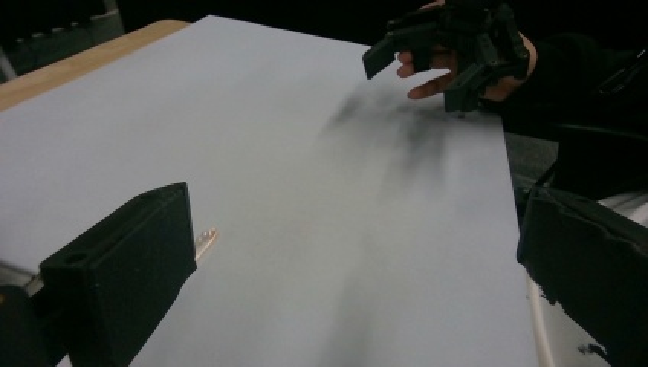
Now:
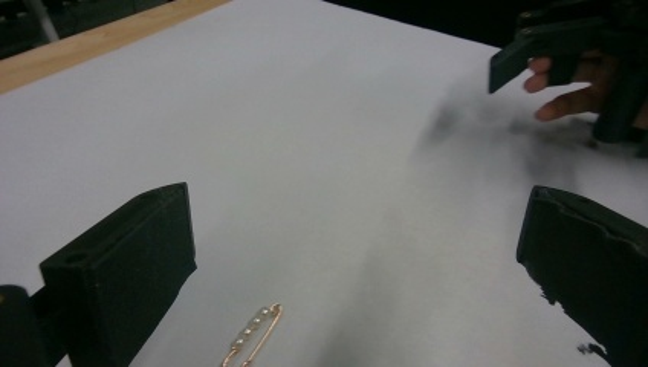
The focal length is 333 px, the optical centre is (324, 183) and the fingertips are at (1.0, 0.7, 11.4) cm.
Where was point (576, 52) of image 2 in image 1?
[426, 47]
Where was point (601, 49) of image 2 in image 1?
[441, 44]
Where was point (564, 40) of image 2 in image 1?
[416, 39]
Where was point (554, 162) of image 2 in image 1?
[429, 132]
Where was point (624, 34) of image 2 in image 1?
[447, 35]
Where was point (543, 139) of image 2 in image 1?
[425, 116]
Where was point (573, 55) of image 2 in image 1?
[425, 49]
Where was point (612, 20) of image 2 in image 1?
[441, 24]
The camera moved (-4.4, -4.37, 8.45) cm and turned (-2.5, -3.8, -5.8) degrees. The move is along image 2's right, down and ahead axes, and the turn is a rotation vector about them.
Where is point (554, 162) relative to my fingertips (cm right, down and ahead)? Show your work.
Match in image 1: (429, 132)
Lens distortion: small
Without the rotation = (429, 132) rotated by (2.5, 3.8, 5.8) degrees = (460, 128)
Parallax in x = 460 - 554 = -94 px
Pixels from centre = 460 - 324 = 136 px
Depth = (focal length * move right - pixels from centre * move ahead) / parallax = (333 * (-4.4) - 136 * 8.45) / (-94) = (-1465.2 - 1149.2) / (-94) = -2614.4 / (-94) = 27.8 cm
Right of the camera ≈ 19.4 cm
Down from the camera ≈ -1.8 cm
From the fingertips = (right, down, depth) - fingertips = (19.4, -1.8, 27.8) - (1.0, 0.7, 11.4) = (18.4, -2.5, 16.4) cm
Between the fingers? no
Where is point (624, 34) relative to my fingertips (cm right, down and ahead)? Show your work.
Match in image 1: (447, 35)
Lens distortion: small
Without the rotation = (447, 35) rotated by (2.5, 3.8, 5.8) degrees = (492, 28)
Parallax in x = 492 - 624 = -132 px
Pixels from centre = 492 - 324 = 168 px
Depth = (focal length * move right - pixels from centre * move ahead) / parallax = (333 * (-4.4) - 168 * 8.45) / (-132) = (-1465.2 - 1419.6) / (-132) = -2884.8 / (-132) = 21.9 cm
Right of the camera ≈ 19.9 cm
Down from the camera ≈ -9.9 cm
From the fingertips = (right, down, depth) - fingertips = (19.9, -9.9, 21.9) - (1.0, 0.7, 11.4) = (18.9, -10.6, 10.5) cm
Between the fingers? no
